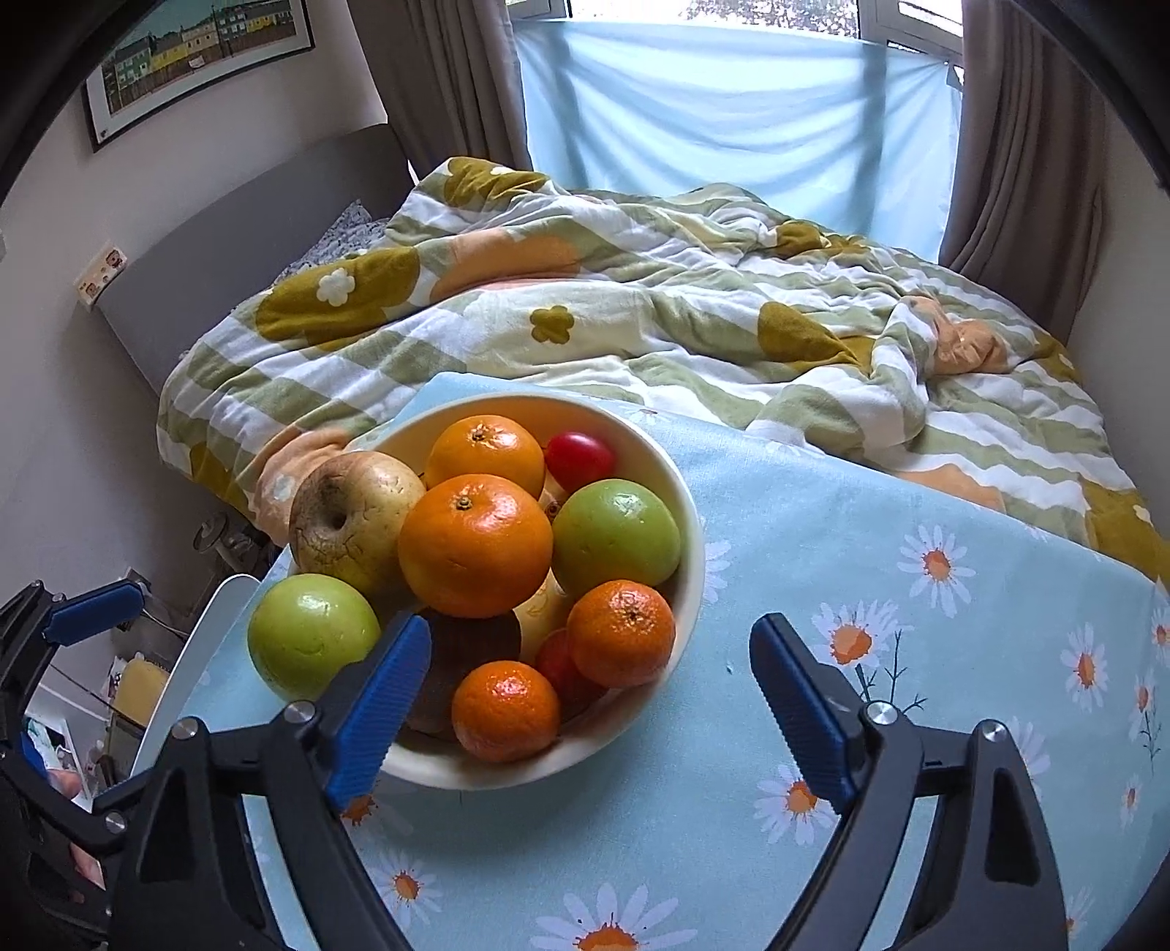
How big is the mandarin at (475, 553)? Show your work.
Physical size ≈ 5.2 cm
Endpoints: (475, 474), (475, 617)
Size in the image = 617 - 474 = 143 px
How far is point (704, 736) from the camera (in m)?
0.162
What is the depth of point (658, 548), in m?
0.166
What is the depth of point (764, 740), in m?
0.156
